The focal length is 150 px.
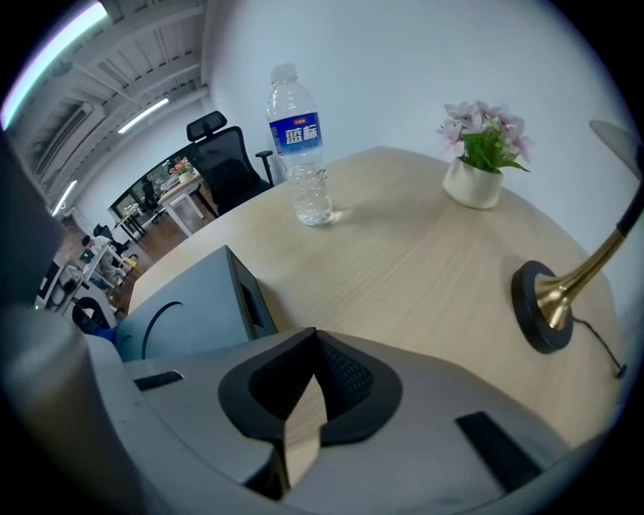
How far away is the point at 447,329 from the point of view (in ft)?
0.39

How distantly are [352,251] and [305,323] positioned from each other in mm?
111

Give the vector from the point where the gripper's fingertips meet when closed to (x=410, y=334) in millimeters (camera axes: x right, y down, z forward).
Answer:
(95, 25, 21)

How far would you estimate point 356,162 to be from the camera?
1.412 ft

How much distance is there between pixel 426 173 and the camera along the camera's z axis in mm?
326

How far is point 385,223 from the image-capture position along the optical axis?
231 mm

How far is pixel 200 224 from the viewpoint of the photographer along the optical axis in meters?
2.10

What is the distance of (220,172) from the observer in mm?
1076

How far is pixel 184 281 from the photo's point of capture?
0.14m

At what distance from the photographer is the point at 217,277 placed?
13.2 cm

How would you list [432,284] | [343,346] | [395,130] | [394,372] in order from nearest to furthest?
[394,372] → [343,346] → [432,284] → [395,130]

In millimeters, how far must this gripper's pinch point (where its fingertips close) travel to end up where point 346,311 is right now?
61

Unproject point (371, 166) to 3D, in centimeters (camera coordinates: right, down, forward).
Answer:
(15.0, -26.0, 39.3)

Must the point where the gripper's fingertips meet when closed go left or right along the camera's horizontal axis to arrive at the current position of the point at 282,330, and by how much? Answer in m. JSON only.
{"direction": "left", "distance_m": 0.035}

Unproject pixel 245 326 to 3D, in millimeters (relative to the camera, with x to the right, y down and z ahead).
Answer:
(-60, 56, 107)

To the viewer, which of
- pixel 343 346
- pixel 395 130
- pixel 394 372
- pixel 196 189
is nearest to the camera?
pixel 394 372

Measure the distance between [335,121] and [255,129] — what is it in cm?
124.4

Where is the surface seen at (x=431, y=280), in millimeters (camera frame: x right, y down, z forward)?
(132, 29, 157)

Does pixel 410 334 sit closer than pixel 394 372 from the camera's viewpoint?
No

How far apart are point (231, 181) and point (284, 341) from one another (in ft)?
4.88

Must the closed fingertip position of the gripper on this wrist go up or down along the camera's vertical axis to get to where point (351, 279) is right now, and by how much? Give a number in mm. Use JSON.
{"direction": "up", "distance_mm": 25}

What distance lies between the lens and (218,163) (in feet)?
3.41

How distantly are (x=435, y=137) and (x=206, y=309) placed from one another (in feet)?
2.29

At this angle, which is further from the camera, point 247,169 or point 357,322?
point 247,169

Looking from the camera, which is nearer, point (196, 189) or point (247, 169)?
point (196, 189)

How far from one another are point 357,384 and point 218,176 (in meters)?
1.55

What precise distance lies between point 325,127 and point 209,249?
0.89 meters
